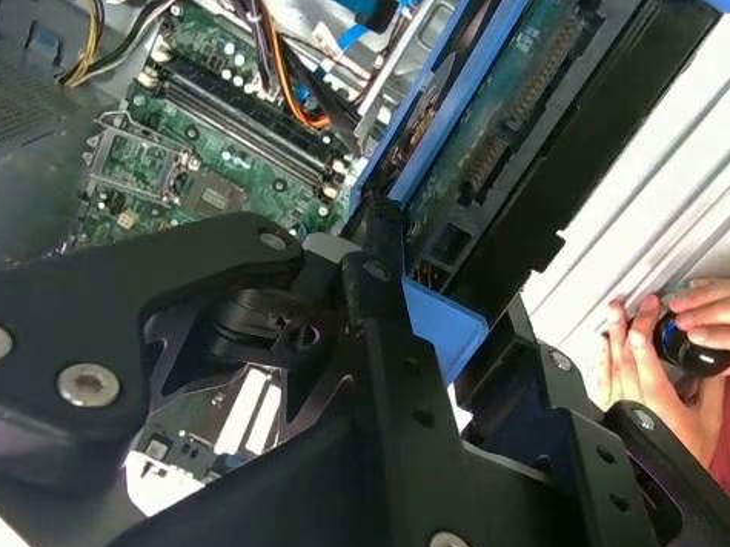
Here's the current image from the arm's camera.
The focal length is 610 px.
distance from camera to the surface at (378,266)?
Close to 11.8 centimetres.
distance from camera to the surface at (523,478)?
Close to 8.8 centimetres.
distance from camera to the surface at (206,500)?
Close to 6.6 centimetres.
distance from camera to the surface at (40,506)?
Close to 6.5 centimetres.
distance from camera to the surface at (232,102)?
Close to 44.6 centimetres.
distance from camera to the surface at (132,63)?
Close to 45.6 centimetres.
